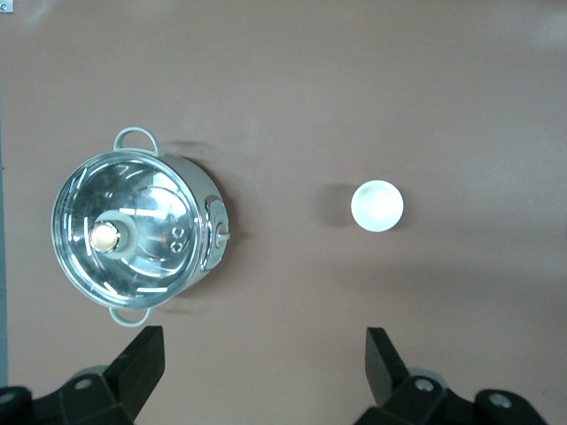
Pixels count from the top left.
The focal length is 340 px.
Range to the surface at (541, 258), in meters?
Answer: 0.576 meters
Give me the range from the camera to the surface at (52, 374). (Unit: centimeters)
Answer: 70.5 centimeters
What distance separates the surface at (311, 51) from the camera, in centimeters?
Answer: 58.9 centimeters
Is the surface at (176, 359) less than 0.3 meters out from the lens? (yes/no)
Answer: no
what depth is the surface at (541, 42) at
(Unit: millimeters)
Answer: 547 millimeters
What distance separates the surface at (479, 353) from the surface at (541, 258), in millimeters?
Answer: 195 millimeters
